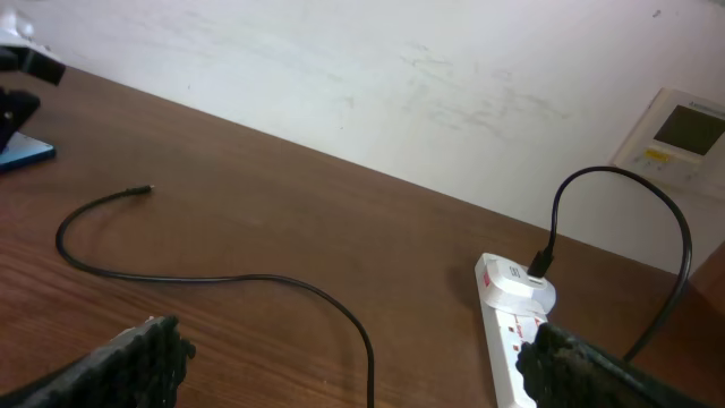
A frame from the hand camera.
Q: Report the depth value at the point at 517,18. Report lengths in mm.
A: roughly 500 millimetres
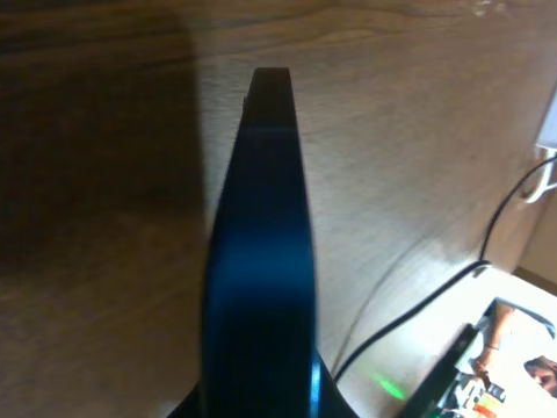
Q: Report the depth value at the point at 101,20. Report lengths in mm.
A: roughly 70 millimetres
